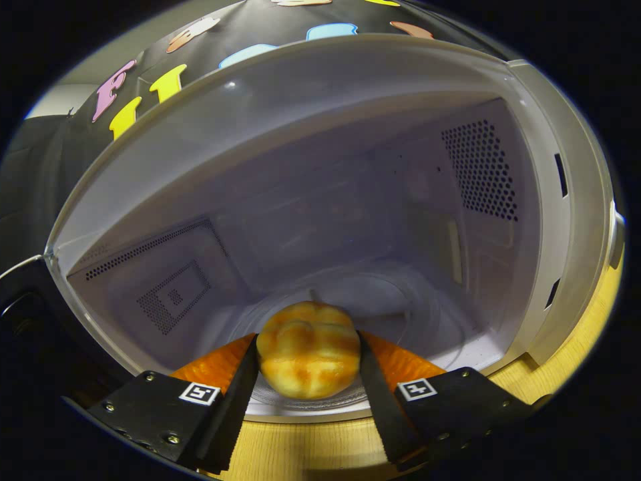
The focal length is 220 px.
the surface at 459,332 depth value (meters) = 0.122
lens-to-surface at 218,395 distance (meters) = 0.056
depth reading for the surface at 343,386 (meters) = 0.096
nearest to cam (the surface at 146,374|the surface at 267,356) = surface at 146,374
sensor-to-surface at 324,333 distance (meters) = 0.112
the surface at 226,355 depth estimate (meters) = 0.097
